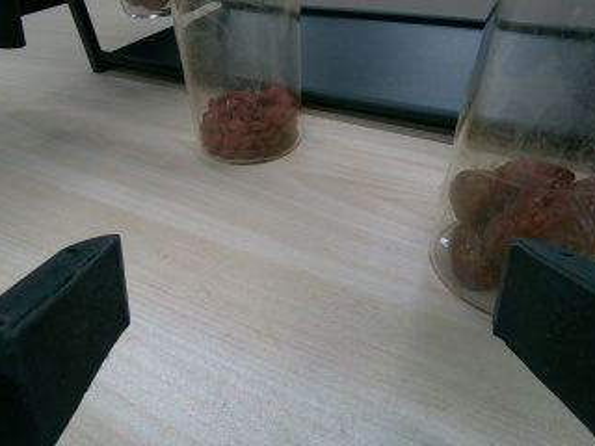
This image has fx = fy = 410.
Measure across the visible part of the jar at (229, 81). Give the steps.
Actual size: about 6.3 cm
Endpoints: (186, 81), (300, 81)
Size in the image = 300 - 186 = 114 px
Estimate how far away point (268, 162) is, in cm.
23.5
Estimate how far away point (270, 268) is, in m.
0.17
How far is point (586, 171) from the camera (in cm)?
10.6
